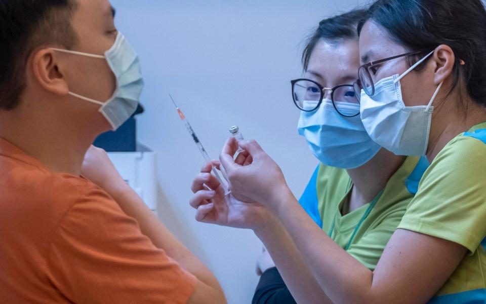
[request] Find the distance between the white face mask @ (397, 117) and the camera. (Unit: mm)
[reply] In camera coordinates, the white face mask @ (397, 117) has a depth of 1252 millimeters.
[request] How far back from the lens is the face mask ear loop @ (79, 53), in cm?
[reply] The distance between the lens and the face mask ear loop @ (79, 53) is 106.3 centimeters.
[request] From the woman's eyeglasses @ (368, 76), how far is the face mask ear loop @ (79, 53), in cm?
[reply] Straight-line distance, the woman's eyeglasses @ (368, 76) to the face mask ear loop @ (79, 53): 48.7 centimeters.
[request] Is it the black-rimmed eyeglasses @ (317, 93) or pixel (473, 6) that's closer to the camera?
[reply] Of the black-rimmed eyeglasses @ (317, 93) and pixel (473, 6), the one in front from the camera's view is pixel (473, 6).
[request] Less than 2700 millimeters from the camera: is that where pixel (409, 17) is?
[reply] yep
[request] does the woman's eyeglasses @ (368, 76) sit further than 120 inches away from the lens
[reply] nope
